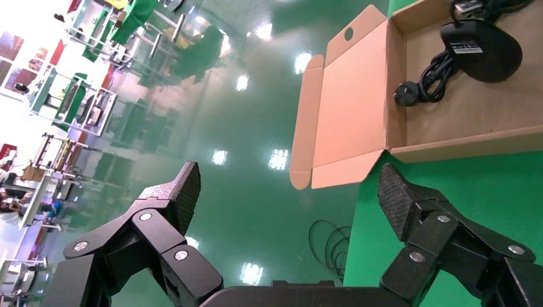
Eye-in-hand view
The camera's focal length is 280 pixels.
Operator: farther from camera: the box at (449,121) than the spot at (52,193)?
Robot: Nope
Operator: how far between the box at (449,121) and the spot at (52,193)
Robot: Approximately 247.4 in
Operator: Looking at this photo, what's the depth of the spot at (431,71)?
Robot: Approximately 16.2 in
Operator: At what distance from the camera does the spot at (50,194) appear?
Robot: Approximately 195.8 in
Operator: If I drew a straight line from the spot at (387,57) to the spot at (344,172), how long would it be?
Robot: Approximately 7.8 in
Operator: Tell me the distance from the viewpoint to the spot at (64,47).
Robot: Approximately 190.6 in
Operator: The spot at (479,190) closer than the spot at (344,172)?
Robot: Yep
